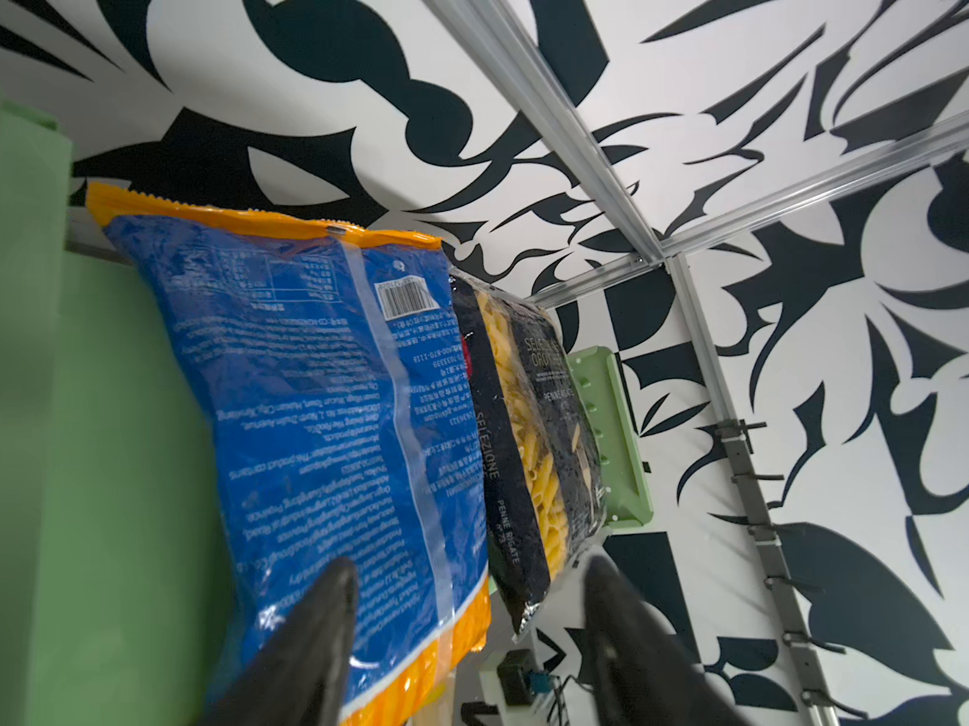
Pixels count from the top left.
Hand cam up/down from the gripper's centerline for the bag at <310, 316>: up
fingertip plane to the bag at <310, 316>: 11 centimetres
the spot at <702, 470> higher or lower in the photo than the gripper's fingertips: higher
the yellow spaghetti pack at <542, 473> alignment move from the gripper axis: right: 6 centimetres; down: 14 centimetres
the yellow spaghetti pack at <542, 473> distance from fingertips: 25 centimetres
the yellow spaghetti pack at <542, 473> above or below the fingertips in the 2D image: above
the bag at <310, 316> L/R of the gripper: left
